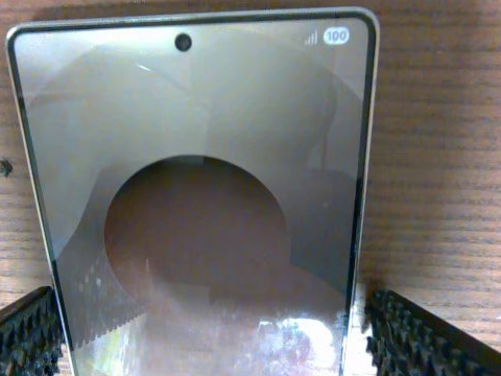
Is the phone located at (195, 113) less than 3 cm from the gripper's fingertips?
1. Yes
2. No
2. No
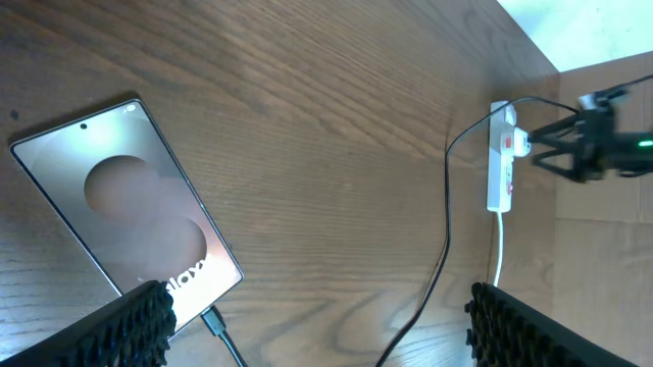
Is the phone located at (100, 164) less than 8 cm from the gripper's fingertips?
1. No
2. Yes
1. No
